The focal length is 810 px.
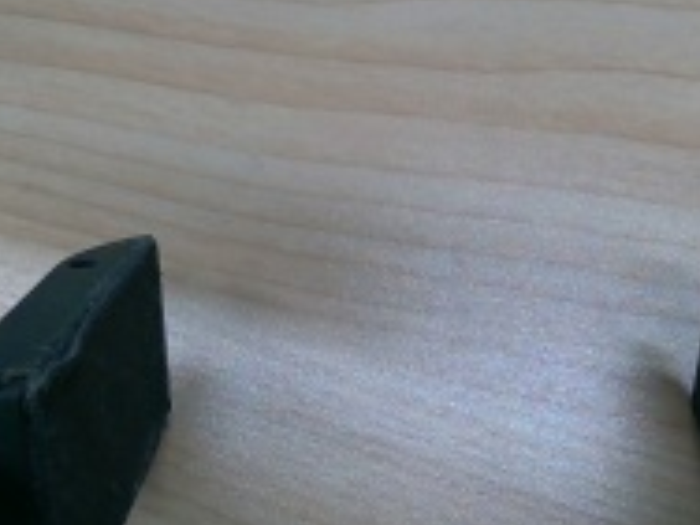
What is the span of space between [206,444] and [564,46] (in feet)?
0.283

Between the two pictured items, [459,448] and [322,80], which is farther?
[322,80]

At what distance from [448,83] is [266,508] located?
72 millimetres

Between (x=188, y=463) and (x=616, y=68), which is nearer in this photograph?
(x=188, y=463)

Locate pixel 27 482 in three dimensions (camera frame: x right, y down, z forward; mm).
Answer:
(-25, 17, 64)

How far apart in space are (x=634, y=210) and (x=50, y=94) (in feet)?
0.305

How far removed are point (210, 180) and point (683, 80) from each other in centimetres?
7.8

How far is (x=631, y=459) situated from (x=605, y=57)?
0.067m

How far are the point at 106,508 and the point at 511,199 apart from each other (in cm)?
7.2

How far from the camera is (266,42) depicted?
135 mm

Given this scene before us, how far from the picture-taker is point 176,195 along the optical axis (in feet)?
0.397

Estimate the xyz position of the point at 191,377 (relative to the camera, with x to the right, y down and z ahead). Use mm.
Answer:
(-21, 15, 107)

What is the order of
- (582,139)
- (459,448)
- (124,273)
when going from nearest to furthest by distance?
1. (124,273)
2. (459,448)
3. (582,139)

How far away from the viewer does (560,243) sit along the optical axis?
0.382 ft

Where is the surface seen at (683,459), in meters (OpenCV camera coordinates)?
(0.042, 0.025, 0.101)

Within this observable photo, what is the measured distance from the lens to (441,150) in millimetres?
125

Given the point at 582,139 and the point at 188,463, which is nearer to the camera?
the point at 188,463

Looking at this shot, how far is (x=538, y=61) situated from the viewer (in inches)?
5.23

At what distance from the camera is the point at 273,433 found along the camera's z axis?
0.340ft

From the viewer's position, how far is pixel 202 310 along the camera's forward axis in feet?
0.367

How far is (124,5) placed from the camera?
0.140 meters

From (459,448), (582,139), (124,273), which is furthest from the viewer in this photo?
(582,139)

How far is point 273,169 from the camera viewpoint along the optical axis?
4.85 inches
